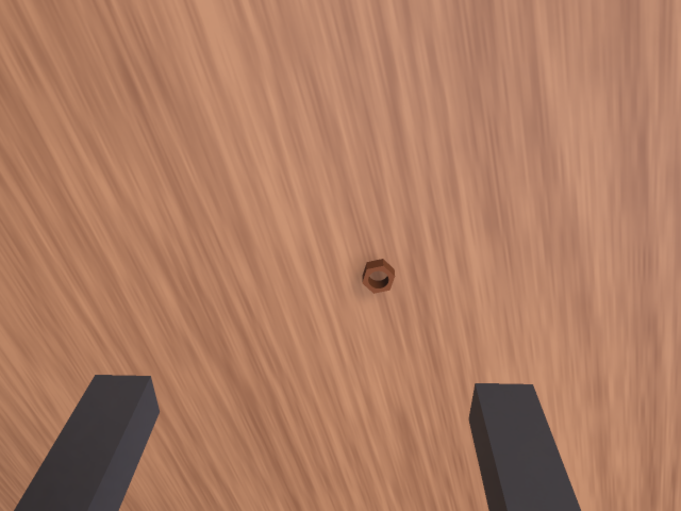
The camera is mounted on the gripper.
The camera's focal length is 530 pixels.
Between the nut at x=381, y=283 and pixel x=132, y=266, the distance is 0.114 metres.
The scene depth at pixel x=325, y=42 is 0.194 metres.
The distance from pixel x=395, y=49 to pixel x=221, y=16 is 0.064 metres.
The nut at x=381, y=283 is at a depth of 0.238 metres.
Pixel x=221, y=16 is at a depth of 0.191 metres.
Measured from the camera, pixel x=635, y=119 is 0.202 metres away.
